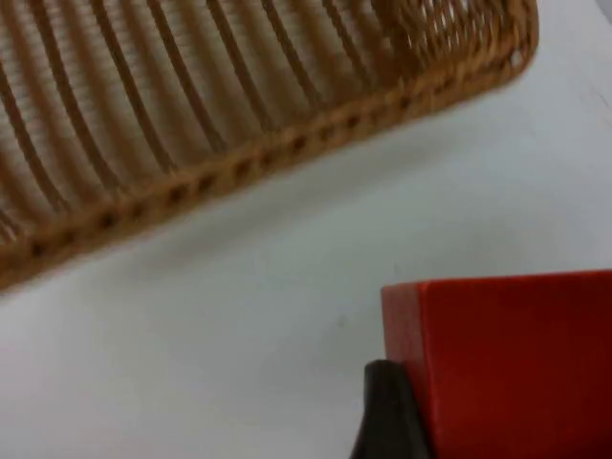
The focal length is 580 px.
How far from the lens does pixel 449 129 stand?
19.12 inches

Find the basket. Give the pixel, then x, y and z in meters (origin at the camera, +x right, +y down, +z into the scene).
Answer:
(240, 115), at (-0.049, -0.099, 0.443)

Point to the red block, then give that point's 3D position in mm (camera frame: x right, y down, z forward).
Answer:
[516, 363], at (33, 18, 91)

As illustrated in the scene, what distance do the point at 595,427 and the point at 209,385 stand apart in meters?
0.325

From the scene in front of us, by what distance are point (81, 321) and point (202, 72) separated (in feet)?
0.683

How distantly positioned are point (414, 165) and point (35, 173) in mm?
282

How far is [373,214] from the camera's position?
0.449 meters

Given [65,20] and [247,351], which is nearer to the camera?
[247,351]

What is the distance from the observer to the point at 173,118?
17.23 inches

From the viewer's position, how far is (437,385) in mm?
90

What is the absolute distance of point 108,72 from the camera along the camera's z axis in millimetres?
444

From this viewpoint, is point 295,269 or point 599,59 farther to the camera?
point 599,59

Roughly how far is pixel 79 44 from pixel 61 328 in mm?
217

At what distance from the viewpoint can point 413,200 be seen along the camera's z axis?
458 millimetres

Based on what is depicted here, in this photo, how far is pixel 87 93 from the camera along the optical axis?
0.437 metres

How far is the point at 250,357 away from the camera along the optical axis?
1.309ft

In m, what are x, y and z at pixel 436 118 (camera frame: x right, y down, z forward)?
(0.109, -0.107, 0.486)

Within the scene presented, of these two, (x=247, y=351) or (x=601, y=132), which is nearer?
(x=247, y=351)

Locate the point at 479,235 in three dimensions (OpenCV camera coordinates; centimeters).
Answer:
(13.6, -0.8, 45.7)
